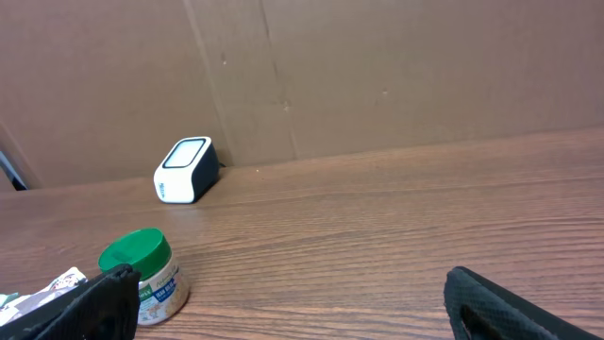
Swiping the jar toward the gripper: right or left, from the camera's view? right
Scanning the photo from its right edge to its left, does the centre come after or before the jar? before
